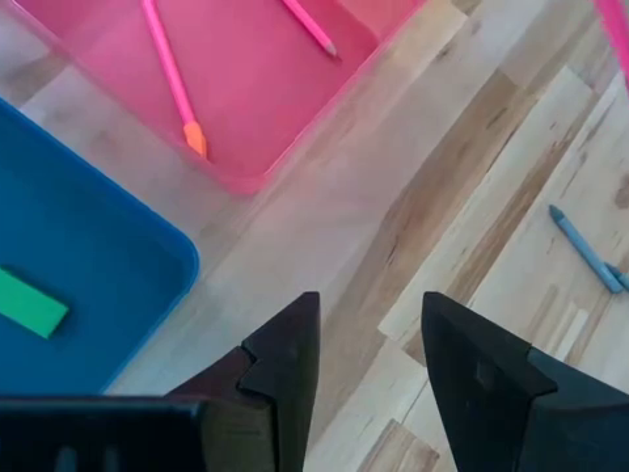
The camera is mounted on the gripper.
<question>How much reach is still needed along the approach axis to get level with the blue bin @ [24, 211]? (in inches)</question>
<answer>5.7 inches</answer>
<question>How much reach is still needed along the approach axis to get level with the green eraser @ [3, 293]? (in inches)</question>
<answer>4.6 inches</answer>
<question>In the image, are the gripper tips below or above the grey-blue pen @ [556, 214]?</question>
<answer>below</answer>
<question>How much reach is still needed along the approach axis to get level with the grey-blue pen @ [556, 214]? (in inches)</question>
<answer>8.7 inches</answer>
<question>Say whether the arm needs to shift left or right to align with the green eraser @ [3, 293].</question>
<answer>left</answer>
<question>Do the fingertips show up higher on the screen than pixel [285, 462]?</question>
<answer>yep</answer>
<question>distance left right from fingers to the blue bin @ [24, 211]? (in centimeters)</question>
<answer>20.0 centimeters left</answer>
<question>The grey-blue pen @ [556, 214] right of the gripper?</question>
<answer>yep</answer>
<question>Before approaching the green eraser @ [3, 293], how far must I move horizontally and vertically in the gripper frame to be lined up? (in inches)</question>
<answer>8.0 inches left, 2.1 inches down</answer>
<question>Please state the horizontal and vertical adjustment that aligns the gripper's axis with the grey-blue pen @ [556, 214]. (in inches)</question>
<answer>6.2 inches right, 1.5 inches down</answer>
